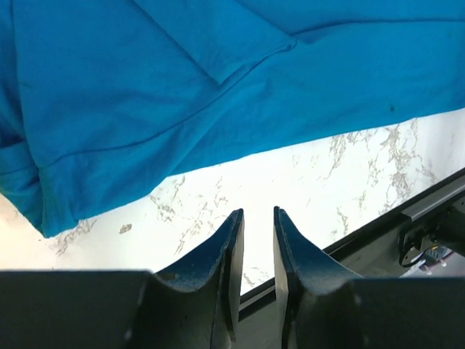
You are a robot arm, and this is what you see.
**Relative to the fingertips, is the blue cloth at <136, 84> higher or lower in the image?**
higher

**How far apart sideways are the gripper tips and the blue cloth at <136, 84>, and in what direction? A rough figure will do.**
left: 8 centimeters

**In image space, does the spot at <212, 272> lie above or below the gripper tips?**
below

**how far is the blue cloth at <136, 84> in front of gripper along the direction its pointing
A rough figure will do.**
~11 centimeters

